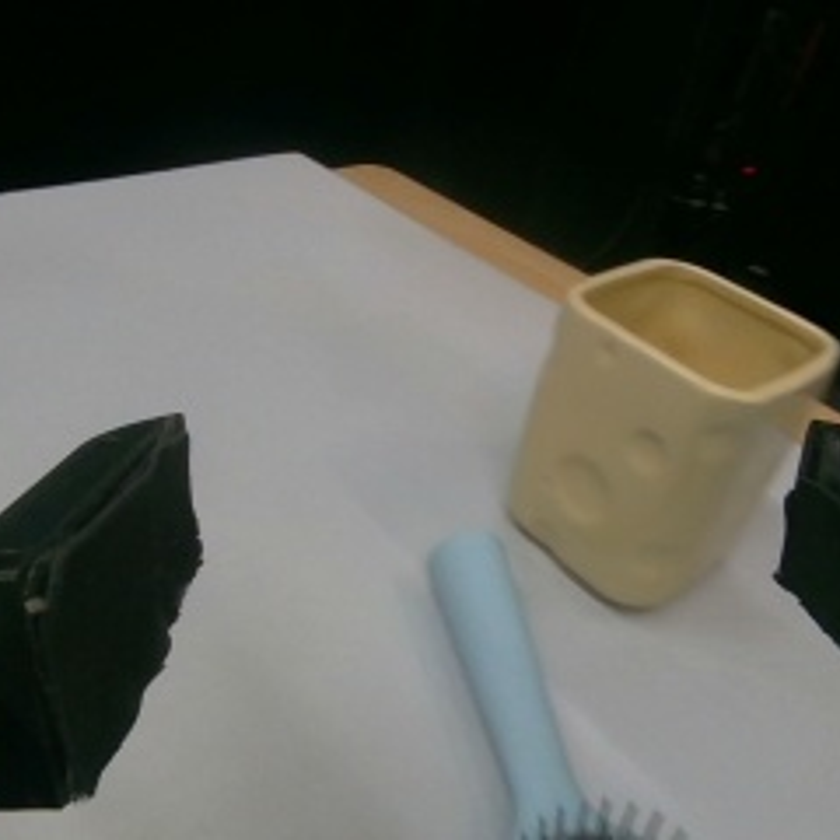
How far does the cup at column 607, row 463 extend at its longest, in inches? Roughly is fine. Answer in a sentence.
The real-world length of the cup at column 607, row 463 comes to approximately 5 in.
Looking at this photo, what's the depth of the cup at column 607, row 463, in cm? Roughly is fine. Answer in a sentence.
The z-distance from the camera to the cup at column 607, row 463 is 28 cm.
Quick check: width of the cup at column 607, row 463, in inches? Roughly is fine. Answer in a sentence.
Measured across, the cup at column 607, row 463 comes to 4 in.
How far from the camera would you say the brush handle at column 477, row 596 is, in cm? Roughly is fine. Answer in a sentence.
In camera coordinates, the brush handle at column 477, row 596 has a depth of 27 cm.
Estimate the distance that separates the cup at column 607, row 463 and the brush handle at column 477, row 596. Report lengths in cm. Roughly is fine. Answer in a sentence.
Going straight from the cup at column 607, row 463 to the brush handle at column 477, row 596 covers 7 cm.
